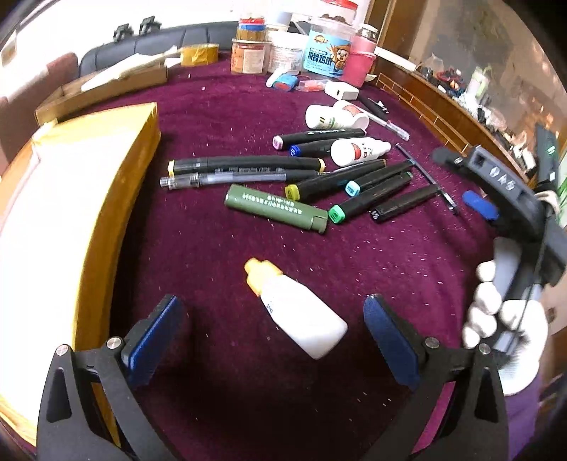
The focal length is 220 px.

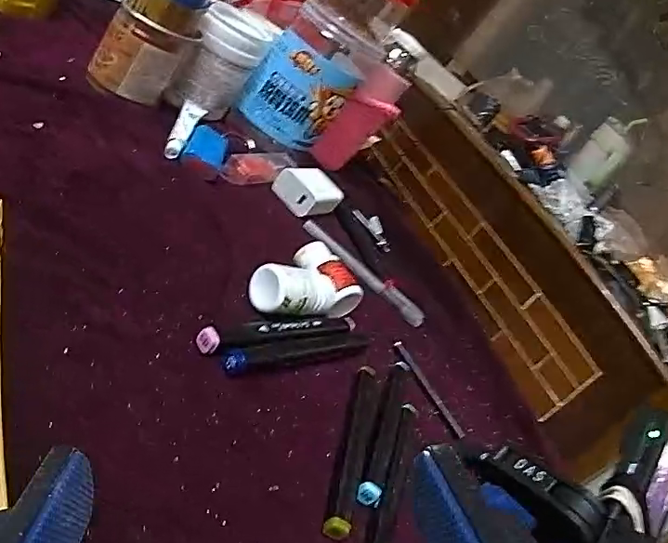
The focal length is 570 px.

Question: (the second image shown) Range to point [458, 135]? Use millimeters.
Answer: 1289 mm

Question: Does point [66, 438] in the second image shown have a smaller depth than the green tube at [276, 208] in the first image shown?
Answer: no

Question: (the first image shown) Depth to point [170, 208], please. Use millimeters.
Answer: 161 mm

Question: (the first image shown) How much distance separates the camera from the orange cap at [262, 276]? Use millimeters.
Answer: 124 mm

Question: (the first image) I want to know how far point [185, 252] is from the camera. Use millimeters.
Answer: 143 mm

